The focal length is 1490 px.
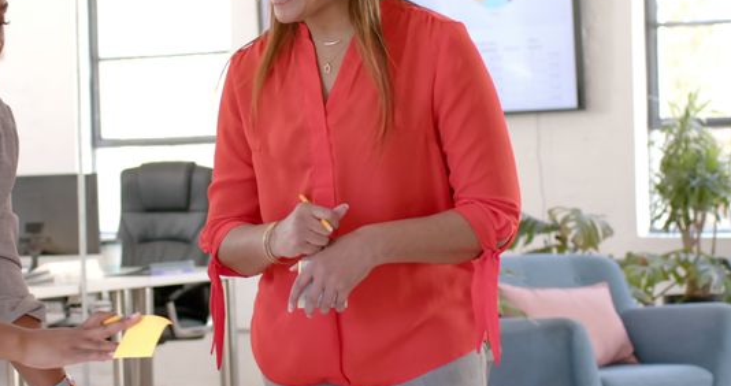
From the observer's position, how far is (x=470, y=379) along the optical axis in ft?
7.06

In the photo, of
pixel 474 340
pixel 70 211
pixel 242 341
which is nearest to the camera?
pixel 474 340

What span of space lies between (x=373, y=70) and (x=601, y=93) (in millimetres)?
5158

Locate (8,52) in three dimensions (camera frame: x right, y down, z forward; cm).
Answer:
(-209, -82, 861)

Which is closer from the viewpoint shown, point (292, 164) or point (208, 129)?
point (292, 164)

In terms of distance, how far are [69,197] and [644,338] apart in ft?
8.09

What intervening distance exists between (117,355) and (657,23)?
558cm

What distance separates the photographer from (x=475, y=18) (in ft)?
24.3

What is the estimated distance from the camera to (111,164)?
28.4 feet

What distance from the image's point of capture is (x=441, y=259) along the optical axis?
206 cm

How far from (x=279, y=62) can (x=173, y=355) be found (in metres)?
6.18

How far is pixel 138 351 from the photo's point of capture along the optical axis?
1967 millimetres

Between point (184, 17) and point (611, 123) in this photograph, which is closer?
point (611, 123)

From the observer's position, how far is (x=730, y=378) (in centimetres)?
539

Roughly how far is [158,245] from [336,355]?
4947mm

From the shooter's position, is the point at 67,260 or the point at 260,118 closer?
the point at 260,118

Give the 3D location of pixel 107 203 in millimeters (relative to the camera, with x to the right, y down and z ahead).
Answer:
(-1506, 61, 8620)

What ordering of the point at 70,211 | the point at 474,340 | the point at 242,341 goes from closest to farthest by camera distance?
the point at 474,340, the point at 70,211, the point at 242,341

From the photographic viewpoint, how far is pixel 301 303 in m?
2.01

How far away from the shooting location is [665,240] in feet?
23.2

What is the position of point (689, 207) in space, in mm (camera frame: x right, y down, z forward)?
(1414, 62, 6667)

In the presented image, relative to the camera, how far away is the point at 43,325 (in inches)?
93.6

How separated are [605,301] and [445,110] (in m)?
3.52
